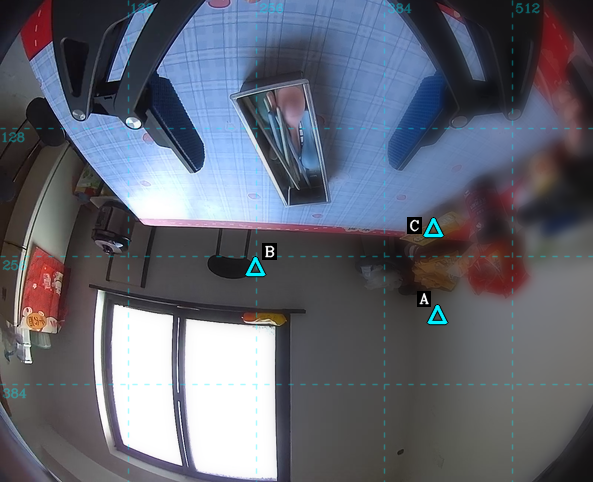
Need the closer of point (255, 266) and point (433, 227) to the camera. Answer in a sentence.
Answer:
Point (433, 227) is closer to the camera.
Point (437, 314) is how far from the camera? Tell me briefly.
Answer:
Depth: 111.7 centimeters.
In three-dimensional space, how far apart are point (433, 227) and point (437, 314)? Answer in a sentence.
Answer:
I'd say 85.8 centimeters.
